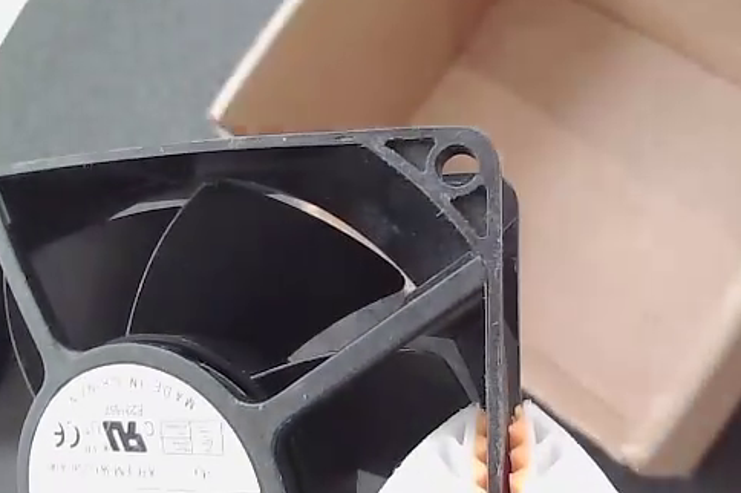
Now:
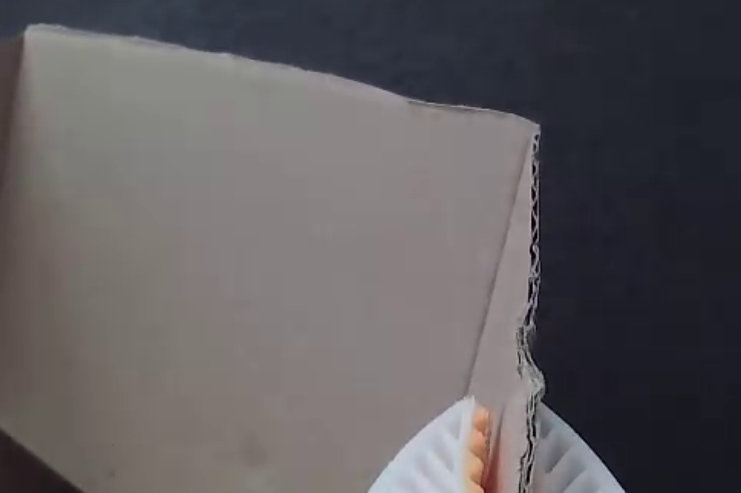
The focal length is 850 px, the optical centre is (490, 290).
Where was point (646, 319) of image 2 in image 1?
out of view
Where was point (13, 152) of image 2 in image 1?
out of view
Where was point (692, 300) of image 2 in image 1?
out of view
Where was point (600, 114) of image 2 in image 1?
out of view
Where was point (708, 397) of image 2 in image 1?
out of view
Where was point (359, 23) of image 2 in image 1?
out of view
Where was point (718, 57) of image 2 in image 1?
out of view
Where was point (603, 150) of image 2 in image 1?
out of view
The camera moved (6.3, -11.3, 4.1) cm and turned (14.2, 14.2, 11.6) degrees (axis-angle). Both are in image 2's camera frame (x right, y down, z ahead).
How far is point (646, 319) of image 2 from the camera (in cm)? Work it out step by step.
In image 1: out of view, so can't triangulate
Depth by eye ≈ 30.0 cm
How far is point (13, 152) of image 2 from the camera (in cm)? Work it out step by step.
In image 1: out of view, so can't triangulate
Depth by eye ≈ 21.9 cm
